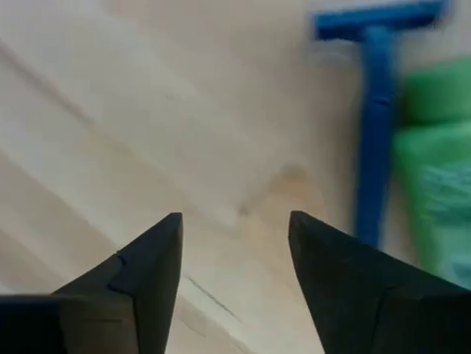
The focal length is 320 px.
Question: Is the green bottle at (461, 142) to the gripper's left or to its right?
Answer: That's right.

